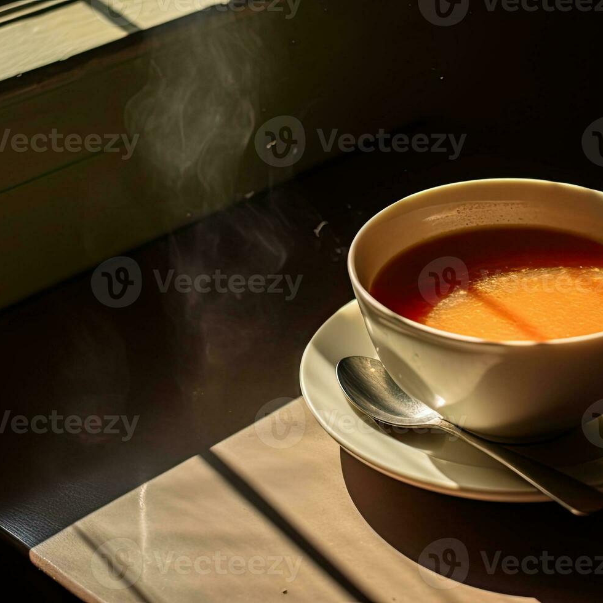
Q: depth from camera for the point at column 118, row 229
1) 65.1 cm 2) 23.9 cm 3) 39.4 cm
A: 1) 65.1 cm
Q: Is it the metal spoon at column 417, row 415 or the point at column 185, row 251 that's closer to the camera?
1) the point at column 185, row 251 2) the metal spoon at column 417, row 415
A: 2) the metal spoon at column 417, row 415
Q: Please tell me the depth of the white cup at column 548, row 365 as seen from the camera.
1) 42.0 cm 2) 70.7 cm
A: 1) 42.0 cm
Q: The point at column 275, row 408 is how far from the camera?
1) 36.6 cm 2) 26.1 cm 3) 51.4 cm 4) 72.1 cm
A: 3) 51.4 cm
